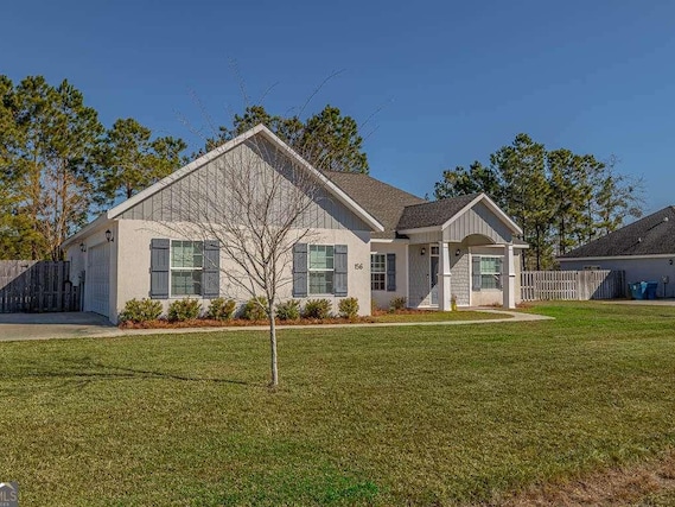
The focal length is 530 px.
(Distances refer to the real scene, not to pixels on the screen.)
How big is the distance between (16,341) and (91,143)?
20.3 meters

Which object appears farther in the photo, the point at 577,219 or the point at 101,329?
the point at 577,219

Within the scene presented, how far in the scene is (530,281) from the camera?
26718mm

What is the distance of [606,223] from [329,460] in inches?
1599

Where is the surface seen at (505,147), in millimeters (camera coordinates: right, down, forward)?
(11521, -7233, 36839)

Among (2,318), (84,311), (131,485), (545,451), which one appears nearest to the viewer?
(131,485)

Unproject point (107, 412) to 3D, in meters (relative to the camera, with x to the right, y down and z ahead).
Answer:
(-2.34, 1.62, 5.36)

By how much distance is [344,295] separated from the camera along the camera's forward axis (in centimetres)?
1587

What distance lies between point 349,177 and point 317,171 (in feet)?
44.3

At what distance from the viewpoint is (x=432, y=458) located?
4.16m

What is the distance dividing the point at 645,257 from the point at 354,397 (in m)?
28.7

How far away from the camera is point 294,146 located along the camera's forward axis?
970cm

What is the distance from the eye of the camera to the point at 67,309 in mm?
18843

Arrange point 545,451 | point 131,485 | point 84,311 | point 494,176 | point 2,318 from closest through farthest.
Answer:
1. point 131,485
2. point 545,451
3. point 2,318
4. point 84,311
5. point 494,176

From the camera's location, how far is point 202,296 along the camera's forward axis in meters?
14.1

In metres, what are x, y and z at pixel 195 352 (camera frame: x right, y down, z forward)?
(-2.49, 1.72, 9.26)

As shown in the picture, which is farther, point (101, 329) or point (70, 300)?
point (70, 300)

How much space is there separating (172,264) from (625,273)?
87.0ft

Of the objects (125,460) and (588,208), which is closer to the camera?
(125,460)

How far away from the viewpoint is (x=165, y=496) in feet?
11.3

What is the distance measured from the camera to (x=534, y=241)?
3841cm

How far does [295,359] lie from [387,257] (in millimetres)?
10685

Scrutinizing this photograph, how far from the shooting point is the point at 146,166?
92.3 feet
